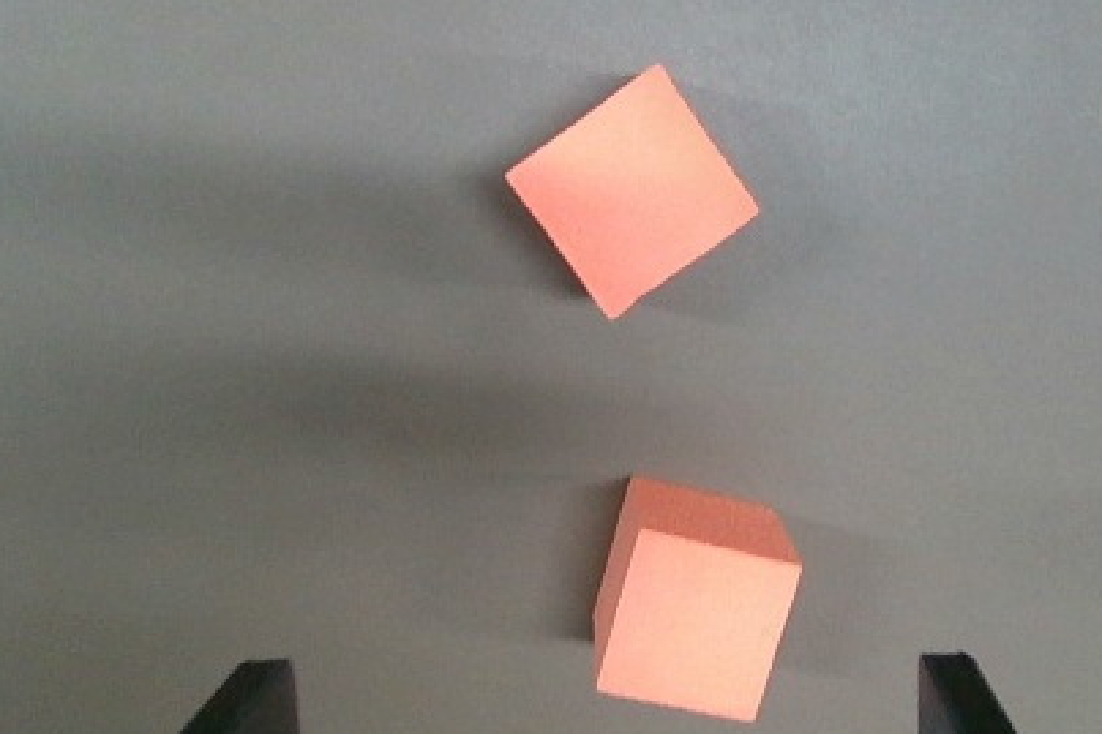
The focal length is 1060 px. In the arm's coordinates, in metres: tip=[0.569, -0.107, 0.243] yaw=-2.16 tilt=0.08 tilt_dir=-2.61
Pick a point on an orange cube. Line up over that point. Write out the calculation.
Orange cube: pixel (702, 577)
Where the gripper would land: (600, 347)
Offset right in the image ≈ 0.034 m
Offset up in the image ≈ -0.070 m
Image right, in the arm's axes = (cos(yaw), sin(yaw)) = (cos(-2.16), sin(-2.16)) = (-0.556, -0.831)
Image up, in the arm's axes = (-sin(yaw), cos(yaw)) = (0.831, -0.556)
Move = offset right · image right + offset up · image up = 0.034 · (-0.556, -0.831) + (-0.070) · (0.831, -0.556) = (-0.077, 0.011) m
Target = tip + move = (0.569, -0.107) + (-0.077, 0.011) = (0.492, -0.096) m
Distance to move = √((-0.077)² + 0.011²) = 0.078 m
Lined up already (within 0.02 m)? 0.078 ≥ 0.02, so no
